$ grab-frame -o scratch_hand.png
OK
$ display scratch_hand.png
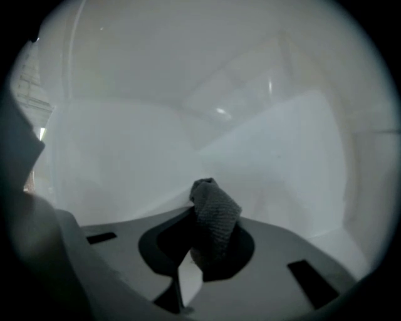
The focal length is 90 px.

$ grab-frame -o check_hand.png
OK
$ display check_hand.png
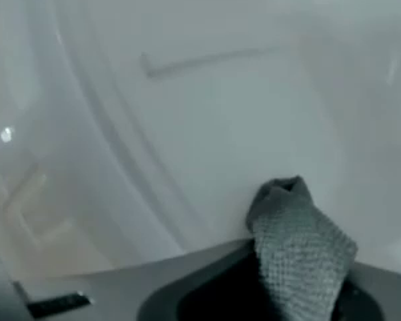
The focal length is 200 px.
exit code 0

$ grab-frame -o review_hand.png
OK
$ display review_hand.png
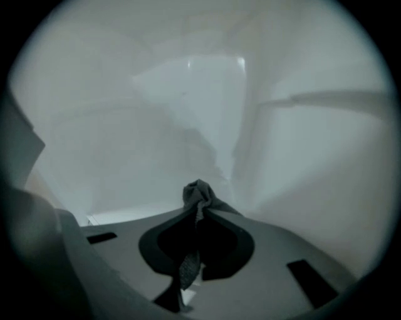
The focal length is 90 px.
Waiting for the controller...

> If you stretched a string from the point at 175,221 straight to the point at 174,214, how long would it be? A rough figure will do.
About 12 mm.
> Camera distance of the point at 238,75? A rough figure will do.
89 mm.
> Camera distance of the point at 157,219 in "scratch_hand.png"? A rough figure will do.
69 mm from the camera.
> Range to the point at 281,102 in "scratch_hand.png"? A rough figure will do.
Approximately 71 mm.
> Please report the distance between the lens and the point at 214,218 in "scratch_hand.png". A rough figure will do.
Its depth is about 79 mm.
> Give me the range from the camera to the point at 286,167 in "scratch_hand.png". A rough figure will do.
The depth is 80 mm.
